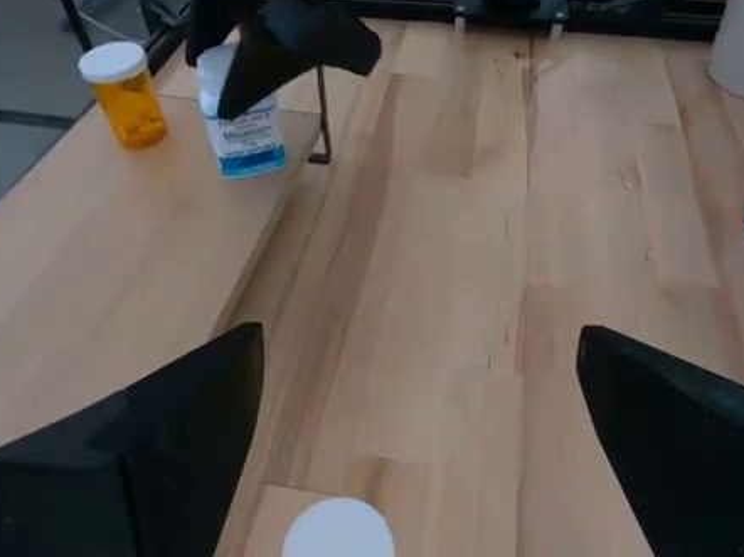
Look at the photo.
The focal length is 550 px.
Q: For the fingers to point straight at the white round cap at (115, 61), how much horizontal and vertical travel is needed (millimeters)? No need to be exact. Leave out the unit. Positive means left and down.
A: (+195, -56)
Q: Tell me how much farther the gripper must advance to line up with the white round cap at (115, 61). (in millimeters) No need to be exact. Leave out the unit.
A: 300
